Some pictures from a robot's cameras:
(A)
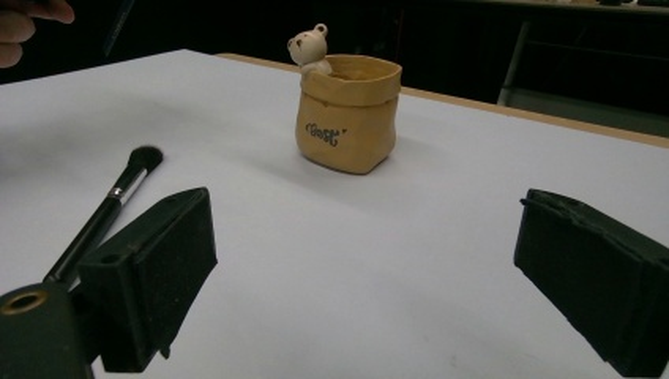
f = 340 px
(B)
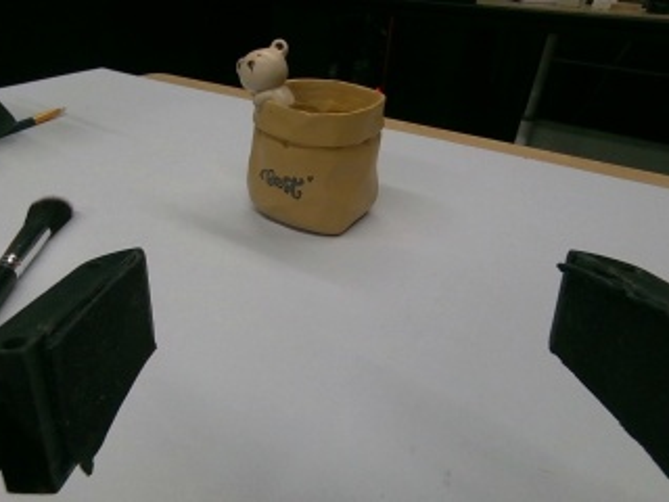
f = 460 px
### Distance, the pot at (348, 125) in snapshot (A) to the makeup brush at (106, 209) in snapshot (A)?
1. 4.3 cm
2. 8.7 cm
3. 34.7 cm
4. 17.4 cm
4

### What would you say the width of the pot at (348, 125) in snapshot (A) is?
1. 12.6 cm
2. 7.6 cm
2

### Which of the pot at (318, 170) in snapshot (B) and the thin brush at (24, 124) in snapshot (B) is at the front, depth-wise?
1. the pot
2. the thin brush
1

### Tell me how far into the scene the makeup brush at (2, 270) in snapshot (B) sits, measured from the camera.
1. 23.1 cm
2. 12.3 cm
1

